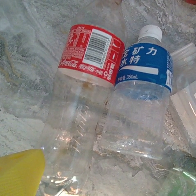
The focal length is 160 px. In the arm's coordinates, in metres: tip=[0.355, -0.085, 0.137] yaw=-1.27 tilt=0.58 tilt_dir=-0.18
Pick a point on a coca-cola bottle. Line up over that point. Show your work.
Coca-cola bottle: pixel (83, 94)
Where the gripper would land: (101, 137)
Offset right in the image ≈ -0.016 m
Offset up in the image ≈ 0.048 m
Image right, in the arm's axes = (cos(yaw), sin(yaw)) = (cos(-1.27), sin(-1.27)) = (0.296, -0.955)
Image up, in the arm's axes = (-sin(yaw), cos(yaw)) = (0.955, 0.296)
Move = offset right × image right + offset up × image up = -0.016 × (0.296, -0.955) + 0.048 × (0.955, 0.296) = (0.041, 0.029) m
Target = tip + move = (0.355, -0.085) + (0.041, 0.029) = (0.396, -0.056) m
Distance to move = √(0.041² + 0.029²) = 0.050 m
Already lined up (within 0.02 m)? 0.050 ≥ 0.02, so no
